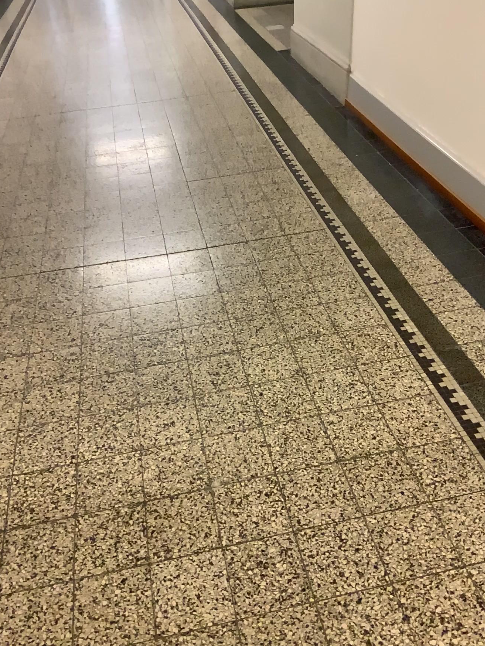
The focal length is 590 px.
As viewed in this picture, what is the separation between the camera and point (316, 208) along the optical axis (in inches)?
126

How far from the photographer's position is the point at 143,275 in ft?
9.07

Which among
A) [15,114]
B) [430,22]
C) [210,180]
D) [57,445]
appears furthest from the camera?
[15,114]

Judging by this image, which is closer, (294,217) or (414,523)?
(414,523)

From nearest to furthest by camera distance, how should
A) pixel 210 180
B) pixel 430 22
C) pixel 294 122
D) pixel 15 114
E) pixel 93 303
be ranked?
pixel 93 303, pixel 430 22, pixel 210 180, pixel 294 122, pixel 15 114

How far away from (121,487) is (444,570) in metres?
0.95

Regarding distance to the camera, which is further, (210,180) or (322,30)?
(322,30)

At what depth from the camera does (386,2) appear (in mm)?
3505

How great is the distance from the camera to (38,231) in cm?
318

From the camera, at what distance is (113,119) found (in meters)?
4.53

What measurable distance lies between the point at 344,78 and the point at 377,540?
3748 millimetres

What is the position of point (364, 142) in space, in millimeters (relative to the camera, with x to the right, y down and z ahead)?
(801, -1194, 3889)

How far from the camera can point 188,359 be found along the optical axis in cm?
229

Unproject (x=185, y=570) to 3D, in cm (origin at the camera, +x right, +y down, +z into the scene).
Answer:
(-15, 66, 160)

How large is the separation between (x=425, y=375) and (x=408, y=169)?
1.76 m

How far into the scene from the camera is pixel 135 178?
363 centimetres

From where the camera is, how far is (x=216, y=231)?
3057mm

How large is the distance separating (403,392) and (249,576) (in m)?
0.84

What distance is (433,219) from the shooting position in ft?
9.82

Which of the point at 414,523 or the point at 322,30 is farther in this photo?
the point at 322,30

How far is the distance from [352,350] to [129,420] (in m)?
0.86

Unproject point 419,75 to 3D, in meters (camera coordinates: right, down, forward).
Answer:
(0.97, -1.36, 3.23)

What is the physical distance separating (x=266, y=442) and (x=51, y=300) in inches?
50.1
